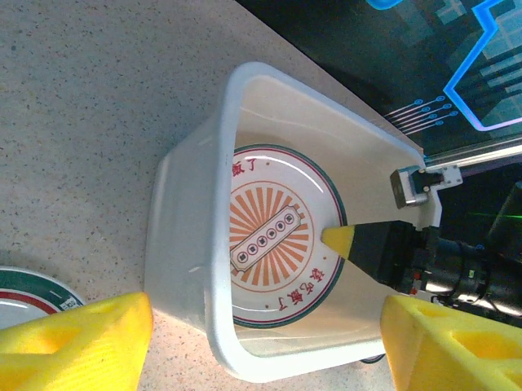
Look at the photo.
Query: fingers to the tabletop plate at (25, 289) how far
In mm, please. Tell me briefly.
Result: The tabletop plate at (25, 289) lies roughly 258 mm from the fingertips.
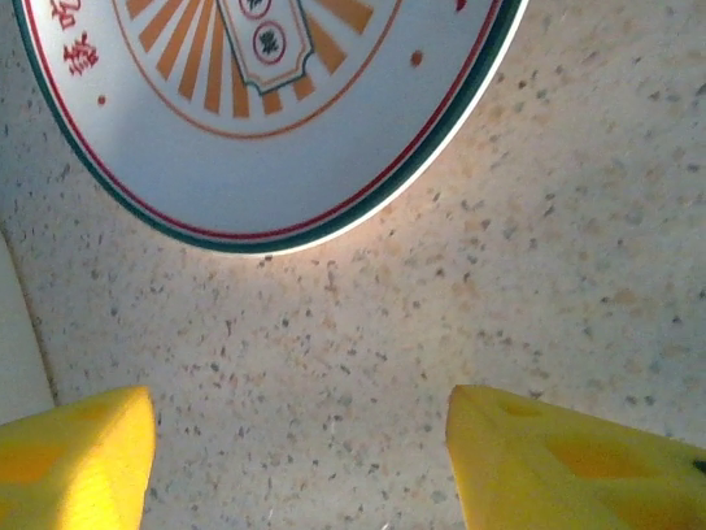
Query: fingers to the patterned plate at (277, 61) how far
In mm, please. Tell me briefly.
Result: The patterned plate at (277, 61) lies roughly 92 mm from the fingertips.
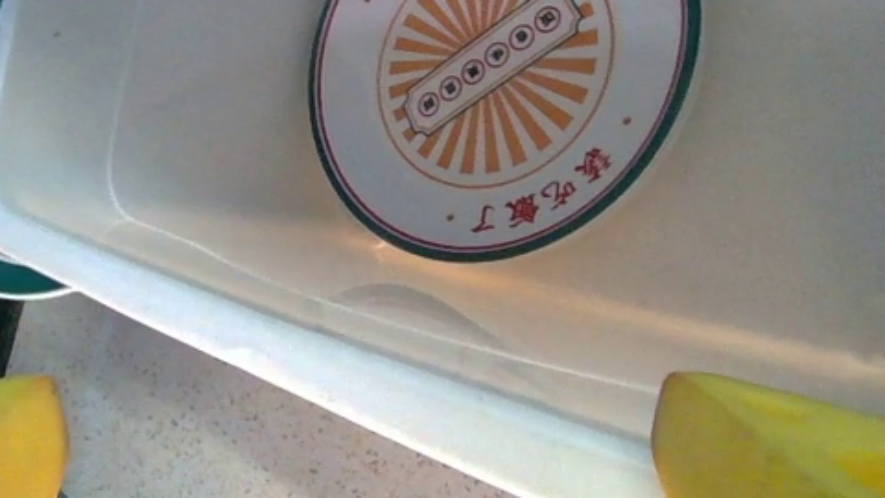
Query: fingers to the sunburst plate at (507, 54) how far
In mm, please. Tell me briefly.
Result: The sunburst plate at (507, 54) lies roughly 234 mm from the fingertips.
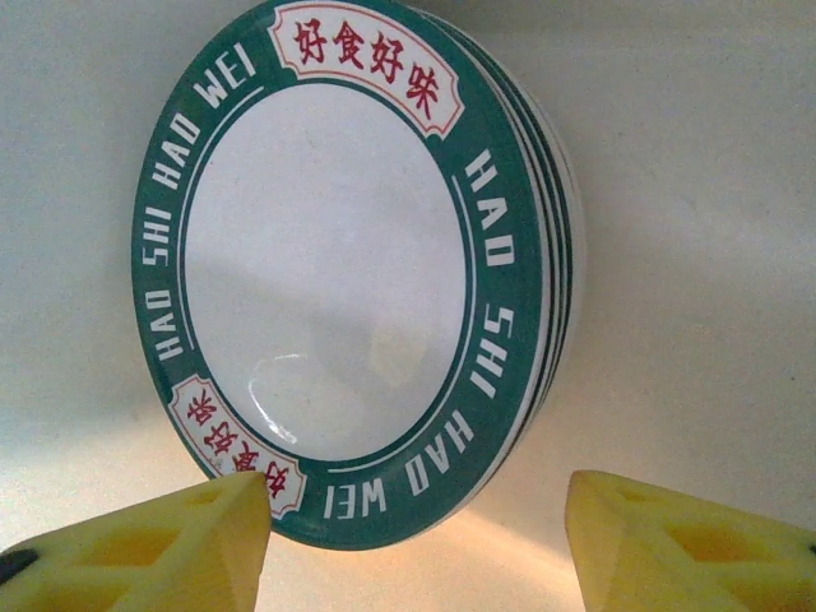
Query: fingers to the plates at (346, 268) how far
In mm, please. Tell me briefly.
Result: The plates at (346, 268) lies roughly 96 mm from the fingertips.
